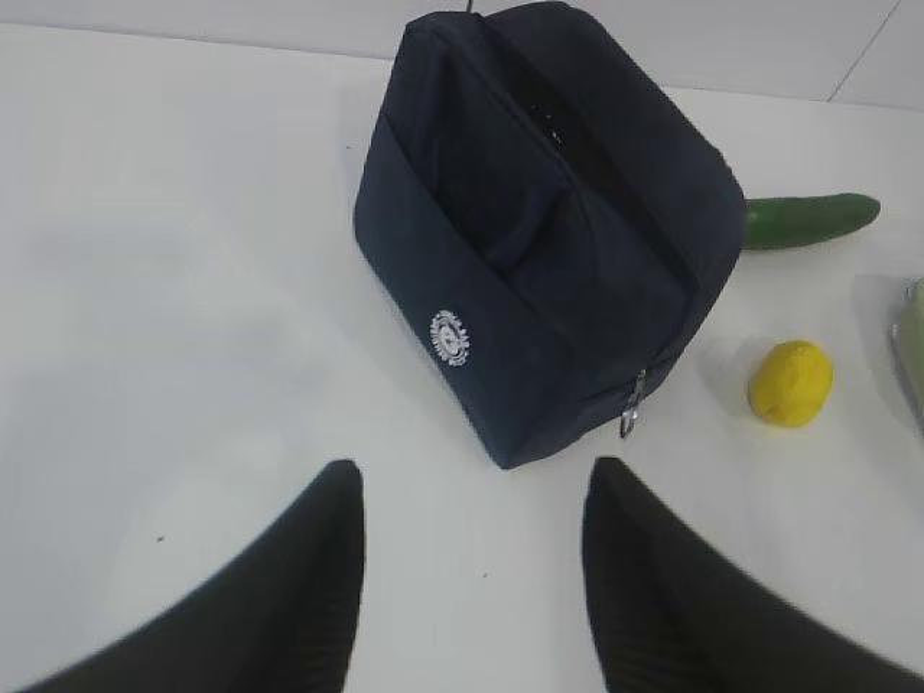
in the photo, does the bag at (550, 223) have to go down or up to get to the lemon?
Down.
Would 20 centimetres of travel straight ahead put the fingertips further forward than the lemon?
No.
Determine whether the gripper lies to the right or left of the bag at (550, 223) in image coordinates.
Left.
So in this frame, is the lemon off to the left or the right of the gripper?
Right.
